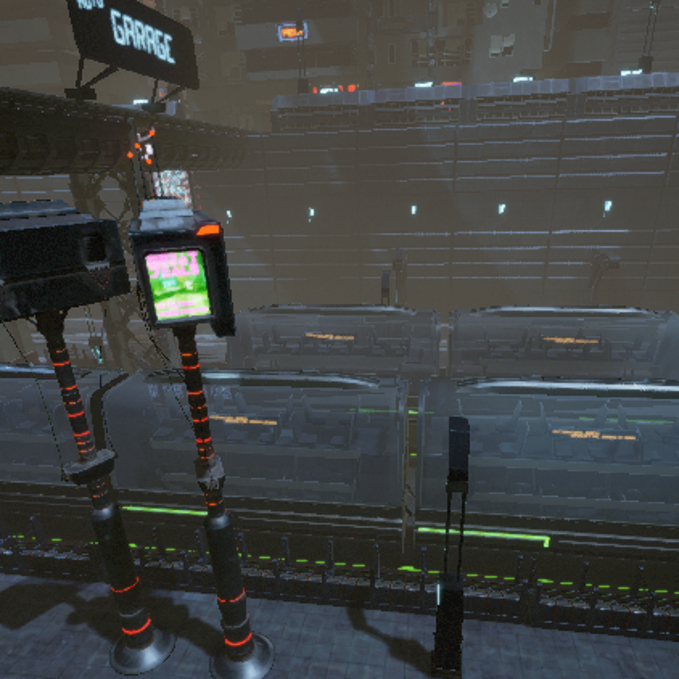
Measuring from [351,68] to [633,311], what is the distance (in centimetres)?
3142

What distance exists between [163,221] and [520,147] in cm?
2929

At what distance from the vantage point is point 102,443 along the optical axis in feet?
46.4

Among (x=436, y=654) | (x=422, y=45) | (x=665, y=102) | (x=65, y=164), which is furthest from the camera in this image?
(x=422, y=45)

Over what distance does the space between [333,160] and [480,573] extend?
27328mm

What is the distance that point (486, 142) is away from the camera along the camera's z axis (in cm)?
3206

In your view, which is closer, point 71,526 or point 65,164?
point 71,526

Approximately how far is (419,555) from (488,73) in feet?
131

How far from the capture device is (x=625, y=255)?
3230 cm

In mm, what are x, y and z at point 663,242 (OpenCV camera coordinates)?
(19646, -5694, 31708)

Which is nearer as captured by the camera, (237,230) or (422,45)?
(237,230)

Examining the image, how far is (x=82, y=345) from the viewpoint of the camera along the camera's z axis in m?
34.2

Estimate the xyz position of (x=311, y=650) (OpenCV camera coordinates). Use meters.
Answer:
(-0.64, 7.10, 10.90)

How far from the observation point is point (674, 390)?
11584 millimetres

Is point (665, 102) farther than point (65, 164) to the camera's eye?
Yes

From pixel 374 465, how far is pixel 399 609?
4438 mm

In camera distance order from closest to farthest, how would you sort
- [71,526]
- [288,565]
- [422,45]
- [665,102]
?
1. [288,565]
2. [71,526]
3. [665,102]
4. [422,45]

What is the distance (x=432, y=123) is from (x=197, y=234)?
29669 millimetres

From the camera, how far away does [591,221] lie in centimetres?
3231

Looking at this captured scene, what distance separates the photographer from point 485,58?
42.0 meters

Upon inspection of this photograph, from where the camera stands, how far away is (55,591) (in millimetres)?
13096

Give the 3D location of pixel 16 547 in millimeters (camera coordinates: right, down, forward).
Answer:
(-8739, 5691, 13545)

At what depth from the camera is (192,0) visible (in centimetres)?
4325
